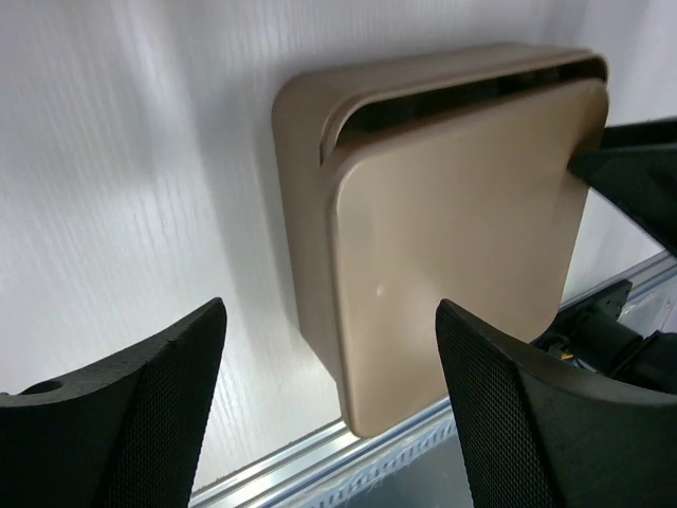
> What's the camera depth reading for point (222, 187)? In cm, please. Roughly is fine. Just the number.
21
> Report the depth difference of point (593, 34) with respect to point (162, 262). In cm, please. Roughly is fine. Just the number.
8
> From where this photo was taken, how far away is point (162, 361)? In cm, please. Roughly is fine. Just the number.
9
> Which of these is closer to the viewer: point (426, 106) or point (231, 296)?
point (426, 106)
